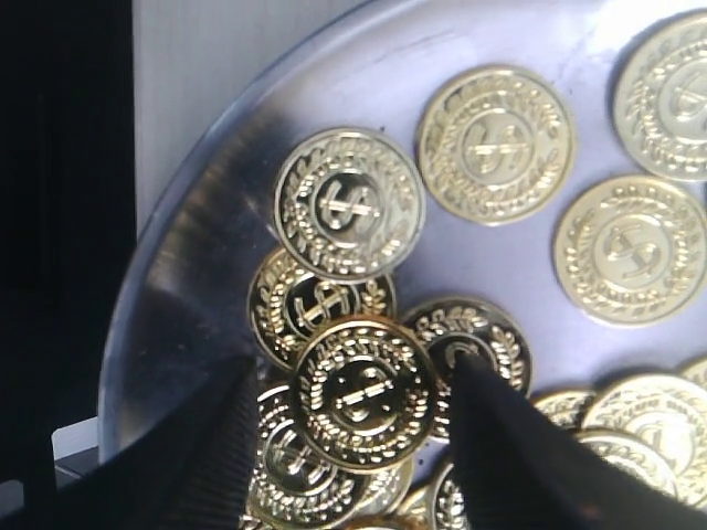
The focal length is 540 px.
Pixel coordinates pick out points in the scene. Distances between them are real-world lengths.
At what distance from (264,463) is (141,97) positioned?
0.09m

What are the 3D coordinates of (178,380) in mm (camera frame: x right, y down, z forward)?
(-40, 31, 125)

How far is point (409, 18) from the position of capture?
0.11 metres

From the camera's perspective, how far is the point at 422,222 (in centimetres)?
12.4

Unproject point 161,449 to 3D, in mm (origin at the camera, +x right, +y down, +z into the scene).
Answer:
(-27, 29, 78)

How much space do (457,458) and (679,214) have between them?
72 millimetres

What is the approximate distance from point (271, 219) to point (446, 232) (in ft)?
0.13

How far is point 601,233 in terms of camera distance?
0.12 metres

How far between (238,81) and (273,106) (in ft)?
0.06

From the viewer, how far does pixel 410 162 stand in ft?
0.40

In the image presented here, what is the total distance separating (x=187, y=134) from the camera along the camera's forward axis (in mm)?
128

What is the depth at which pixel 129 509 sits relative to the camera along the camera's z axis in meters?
0.06

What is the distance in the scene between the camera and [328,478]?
12.6cm

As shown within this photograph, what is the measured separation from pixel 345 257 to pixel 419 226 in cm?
1.8

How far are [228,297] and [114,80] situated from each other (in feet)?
0.19

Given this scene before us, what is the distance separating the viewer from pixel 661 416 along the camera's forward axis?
0.12 meters

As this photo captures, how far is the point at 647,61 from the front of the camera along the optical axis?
0.12 metres

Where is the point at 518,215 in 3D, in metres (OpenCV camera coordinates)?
(0.038, -0.006, 0.124)
